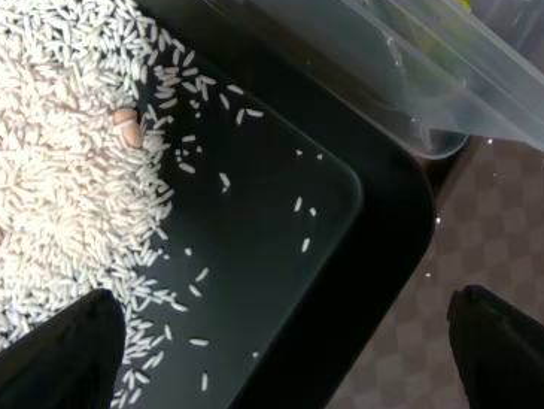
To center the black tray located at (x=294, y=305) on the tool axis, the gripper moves 0.6cm to the right and 7.9cm down.
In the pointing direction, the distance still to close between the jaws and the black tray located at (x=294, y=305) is 8.2cm.
